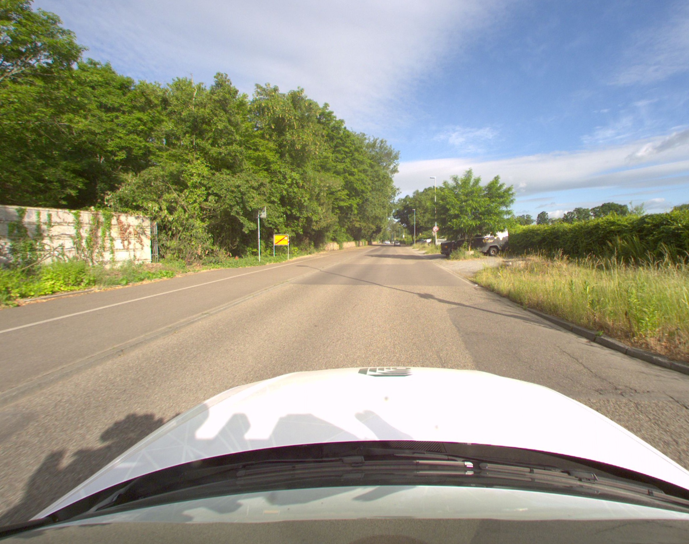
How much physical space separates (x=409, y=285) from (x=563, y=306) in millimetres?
5183

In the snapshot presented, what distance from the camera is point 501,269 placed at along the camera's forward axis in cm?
1221

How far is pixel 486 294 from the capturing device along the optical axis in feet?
28.2

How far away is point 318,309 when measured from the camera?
24.0 feet

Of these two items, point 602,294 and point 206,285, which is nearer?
point 602,294

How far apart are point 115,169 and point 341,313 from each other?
101 ft

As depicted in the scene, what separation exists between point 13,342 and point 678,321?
9405 millimetres

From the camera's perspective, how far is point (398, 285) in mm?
10459

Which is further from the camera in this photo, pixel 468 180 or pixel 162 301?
pixel 468 180

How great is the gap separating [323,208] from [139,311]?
20081 millimetres

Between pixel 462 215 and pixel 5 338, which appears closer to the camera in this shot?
pixel 5 338

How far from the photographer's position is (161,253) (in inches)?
792

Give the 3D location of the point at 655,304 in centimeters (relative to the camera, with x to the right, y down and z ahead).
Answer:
(481, 51, 450)

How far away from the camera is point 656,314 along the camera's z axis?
14.1 ft

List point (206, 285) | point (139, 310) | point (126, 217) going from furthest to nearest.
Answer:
1. point (126, 217)
2. point (206, 285)
3. point (139, 310)

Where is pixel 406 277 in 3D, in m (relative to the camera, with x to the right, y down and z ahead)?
(2.52, 0.21, 12.56)

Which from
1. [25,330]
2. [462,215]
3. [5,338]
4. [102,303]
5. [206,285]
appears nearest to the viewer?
[5,338]

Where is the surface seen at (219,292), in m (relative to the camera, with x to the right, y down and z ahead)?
(-3.28, 0.52, 9.10)

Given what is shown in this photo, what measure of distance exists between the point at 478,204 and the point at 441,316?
16.6 meters

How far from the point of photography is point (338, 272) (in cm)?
1427

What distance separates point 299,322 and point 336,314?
2.83ft

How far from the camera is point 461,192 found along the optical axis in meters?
20.5

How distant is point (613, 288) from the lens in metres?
4.94
